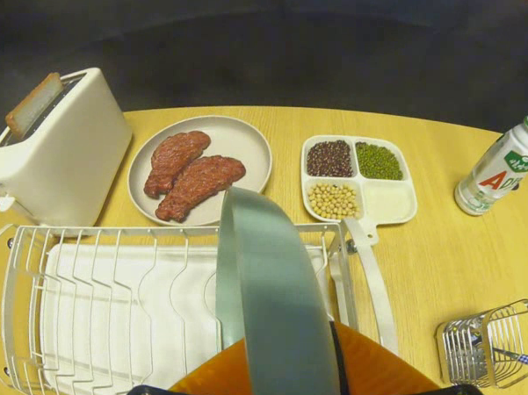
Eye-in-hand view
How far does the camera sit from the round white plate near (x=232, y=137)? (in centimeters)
41 cm

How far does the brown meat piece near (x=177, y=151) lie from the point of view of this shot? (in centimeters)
37 cm

